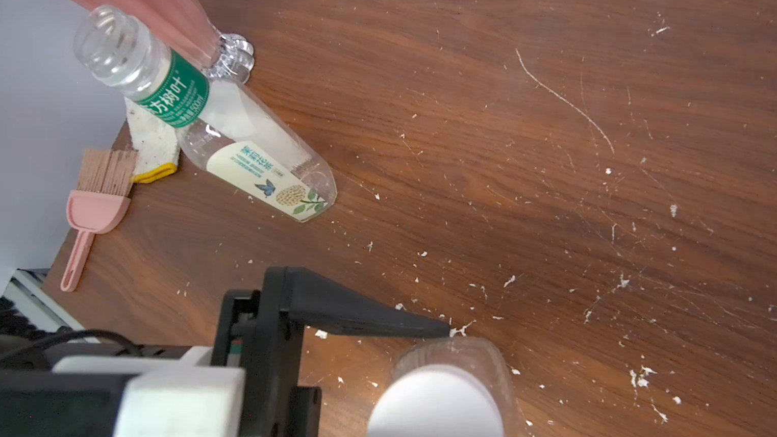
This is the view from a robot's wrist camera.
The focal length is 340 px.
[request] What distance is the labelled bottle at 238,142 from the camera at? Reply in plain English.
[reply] Looks like 26.0 cm.
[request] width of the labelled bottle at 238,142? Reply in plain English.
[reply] About 6.4 cm across.
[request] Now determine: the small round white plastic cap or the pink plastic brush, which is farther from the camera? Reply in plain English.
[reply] The pink plastic brush is more distant.
